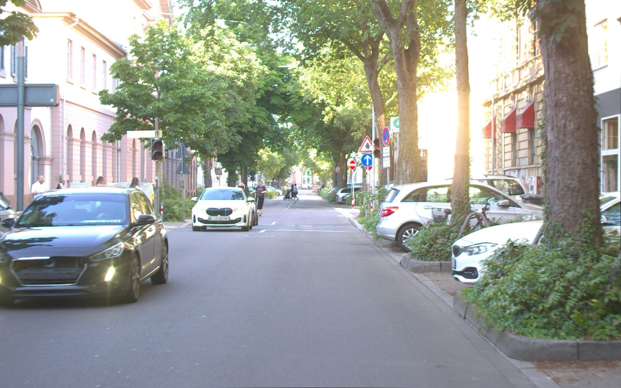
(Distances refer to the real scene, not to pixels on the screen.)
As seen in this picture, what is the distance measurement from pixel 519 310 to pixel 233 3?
29.4 metres

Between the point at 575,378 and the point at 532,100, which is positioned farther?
the point at 532,100

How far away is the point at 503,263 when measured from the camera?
1170 centimetres

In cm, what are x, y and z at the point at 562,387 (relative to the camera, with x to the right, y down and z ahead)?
(188, 146, 823)

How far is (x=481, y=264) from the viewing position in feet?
46.4

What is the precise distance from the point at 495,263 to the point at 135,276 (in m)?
4.43

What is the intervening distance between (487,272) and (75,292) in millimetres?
5120

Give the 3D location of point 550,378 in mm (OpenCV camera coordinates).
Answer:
(1879, 1450, 8597)

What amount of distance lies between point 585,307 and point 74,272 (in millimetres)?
6367

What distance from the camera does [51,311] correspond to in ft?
43.0

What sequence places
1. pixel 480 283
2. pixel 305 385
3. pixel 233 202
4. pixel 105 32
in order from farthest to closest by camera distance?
pixel 105 32, pixel 233 202, pixel 480 283, pixel 305 385

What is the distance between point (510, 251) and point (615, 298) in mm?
2548

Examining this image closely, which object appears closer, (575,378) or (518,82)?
(575,378)

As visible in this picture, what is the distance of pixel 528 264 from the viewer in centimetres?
1086

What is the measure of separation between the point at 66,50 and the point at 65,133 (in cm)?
383

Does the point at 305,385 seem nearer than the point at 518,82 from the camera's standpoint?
Yes

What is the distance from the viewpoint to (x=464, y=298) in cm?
1447

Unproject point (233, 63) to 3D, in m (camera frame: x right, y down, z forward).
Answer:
(-4.43, -7.48, 65.79)

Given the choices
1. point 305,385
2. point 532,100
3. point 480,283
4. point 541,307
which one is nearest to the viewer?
point 305,385

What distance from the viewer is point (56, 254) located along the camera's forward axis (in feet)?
43.6

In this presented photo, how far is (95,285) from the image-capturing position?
523 inches

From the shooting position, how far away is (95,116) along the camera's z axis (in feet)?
190

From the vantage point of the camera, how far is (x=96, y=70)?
5803cm
